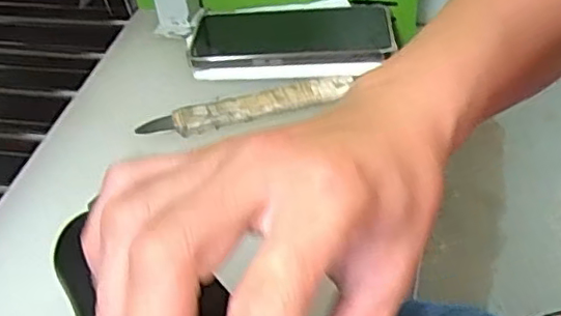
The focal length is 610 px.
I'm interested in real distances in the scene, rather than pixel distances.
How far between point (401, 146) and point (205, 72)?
0.933 feet

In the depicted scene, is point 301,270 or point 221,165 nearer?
point 301,270

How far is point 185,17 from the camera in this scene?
1.792 feet

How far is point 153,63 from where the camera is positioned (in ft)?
1.683

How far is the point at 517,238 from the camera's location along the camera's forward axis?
129.0 centimetres

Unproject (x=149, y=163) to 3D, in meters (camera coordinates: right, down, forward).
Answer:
(-0.049, 0.002, 0.232)

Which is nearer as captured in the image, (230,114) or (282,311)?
(282,311)

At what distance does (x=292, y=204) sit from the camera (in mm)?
193

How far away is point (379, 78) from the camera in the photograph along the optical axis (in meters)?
0.279

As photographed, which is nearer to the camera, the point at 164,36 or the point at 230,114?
the point at 230,114

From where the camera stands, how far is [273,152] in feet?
0.685

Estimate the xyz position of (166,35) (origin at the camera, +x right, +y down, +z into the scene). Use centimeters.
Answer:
(-10.0, -10.7, 54.1)

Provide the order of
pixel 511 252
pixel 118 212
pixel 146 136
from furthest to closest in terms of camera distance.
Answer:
pixel 511 252 > pixel 146 136 > pixel 118 212

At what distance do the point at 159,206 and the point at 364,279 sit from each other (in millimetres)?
80

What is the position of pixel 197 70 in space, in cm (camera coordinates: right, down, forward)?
(-6.6, -6.9, 49.1)

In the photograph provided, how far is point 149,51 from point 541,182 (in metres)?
1.106

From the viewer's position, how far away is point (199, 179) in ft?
0.697

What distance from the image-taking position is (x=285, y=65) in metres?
0.481

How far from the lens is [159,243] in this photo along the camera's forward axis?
0.182 m

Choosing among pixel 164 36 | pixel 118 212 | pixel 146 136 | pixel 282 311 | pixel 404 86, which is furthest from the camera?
pixel 164 36

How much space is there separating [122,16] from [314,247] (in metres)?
0.542

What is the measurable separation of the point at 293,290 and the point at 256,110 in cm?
27.5

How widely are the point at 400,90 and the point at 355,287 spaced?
93 millimetres
